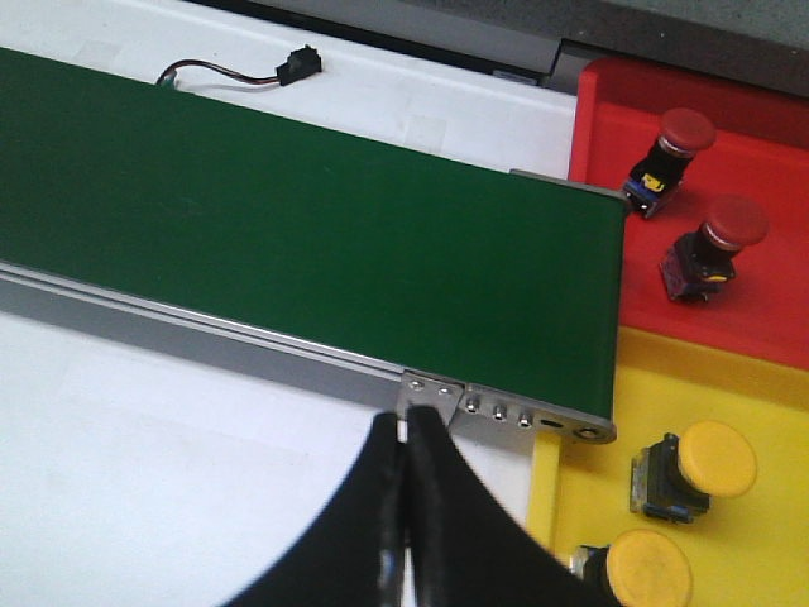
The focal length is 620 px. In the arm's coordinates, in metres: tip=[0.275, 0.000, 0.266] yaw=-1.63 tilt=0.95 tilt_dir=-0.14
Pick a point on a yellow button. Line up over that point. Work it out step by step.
Yellow button: pixel (717, 458)
Where the gripper would land: below the picture
Gap right in the picture ~ 0.166 m
Gap up in the picture ~ 0.061 m
Picture right, in the arm's axes = (cos(yaw), sin(yaw)) = (cos(-1.63), sin(-1.63)) = (-0.059, -0.998)
Picture up, in the arm's axes = (-sin(yaw), cos(yaw)) = (0.998, -0.059)
Move = gap right * picture right + gap up * picture up = 0.166 * (-0.059, -0.998) + 0.061 * (0.998, -0.059) = (0.051, -0.169) m
New position = tip + move = (0.275, 0.000) + (0.051, -0.169) = (0.326, -0.169) m
Distance to move = sqrt(0.051**2 + (-0.169)**2) = 0.177 m
Lined up already (within 0.02 m)? 0.177 >= 0.02, so no
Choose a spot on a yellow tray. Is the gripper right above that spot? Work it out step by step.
Yellow tray: pixel (746, 549)
Where the gripper would land: below the picture
Gap right in the picture ~ 0.215 m
Gap up in the picture ~ 0.034 m
Picture right, in the arm's axes = (cos(yaw), sin(yaw)) = (cos(-1.63), sin(-1.63)) = (-0.059, -0.998)
Picture up, in the arm's axes = (-sin(yaw), cos(yaw)) = (0.998, -0.059)
Move = gap right * picture right + gap up * picture up = 0.215 * (-0.059, -0.998) + 0.034 * (0.998, -0.059) = (0.021, -0.217) m
New position = tip + move = (0.275, 0.000) + (0.021, -0.217) = (0.296, -0.217) m
Distance to move = sqrt(0.021**2 + (-0.217)**2) = 0.218 m
Lined up (within 0.02 m)? 0.218 >= 0.02, so no
